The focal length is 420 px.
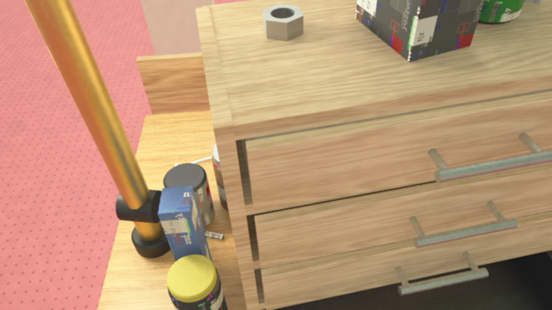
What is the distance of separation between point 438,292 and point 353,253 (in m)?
0.24

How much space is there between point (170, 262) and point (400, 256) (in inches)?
15.67

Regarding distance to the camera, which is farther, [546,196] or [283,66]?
[546,196]

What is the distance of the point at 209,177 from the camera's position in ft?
2.83

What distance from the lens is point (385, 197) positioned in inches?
16.71

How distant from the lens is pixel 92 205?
6.455ft

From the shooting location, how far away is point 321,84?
0.37 m

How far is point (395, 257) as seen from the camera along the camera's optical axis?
50.3 cm

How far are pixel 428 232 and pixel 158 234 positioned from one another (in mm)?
443

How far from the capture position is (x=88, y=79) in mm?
484

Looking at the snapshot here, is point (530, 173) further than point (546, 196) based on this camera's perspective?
No

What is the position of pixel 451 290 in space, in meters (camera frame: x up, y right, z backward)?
(-0.207, 0.269, -0.644)

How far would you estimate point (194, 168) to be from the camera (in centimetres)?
72.7

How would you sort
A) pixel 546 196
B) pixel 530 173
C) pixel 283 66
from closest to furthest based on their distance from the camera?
pixel 283 66 < pixel 530 173 < pixel 546 196

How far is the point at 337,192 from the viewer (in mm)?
398

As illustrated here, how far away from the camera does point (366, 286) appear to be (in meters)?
0.54

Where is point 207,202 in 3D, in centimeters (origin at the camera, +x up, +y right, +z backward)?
(-8.4, -12.0, -73.6)

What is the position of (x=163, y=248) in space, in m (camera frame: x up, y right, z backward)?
(-0.159, -0.192, -0.717)

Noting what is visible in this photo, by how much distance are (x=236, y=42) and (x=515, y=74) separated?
26.1cm

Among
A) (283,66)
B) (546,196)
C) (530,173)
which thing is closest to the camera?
(283,66)

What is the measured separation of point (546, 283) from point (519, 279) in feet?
0.12

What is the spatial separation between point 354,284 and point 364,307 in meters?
0.12

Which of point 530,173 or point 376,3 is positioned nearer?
point 376,3
